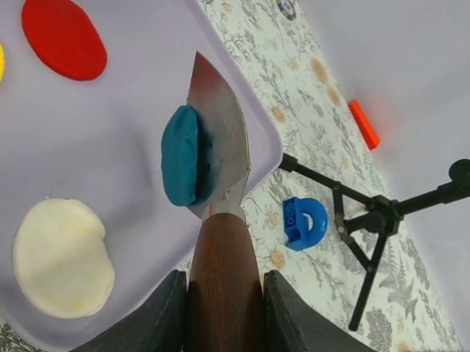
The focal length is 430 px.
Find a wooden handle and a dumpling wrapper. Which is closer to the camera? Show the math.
Wooden handle: pixel (227, 314), depth ≈ 12.0 cm
Dumpling wrapper: pixel (60, 257), depth ≈ 23.7 cm
Comparison: 12.0 < 23.7
Closer to the camera: wooden handle
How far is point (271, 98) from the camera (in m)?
0.47
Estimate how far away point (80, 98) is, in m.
0.28
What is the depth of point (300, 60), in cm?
55.4
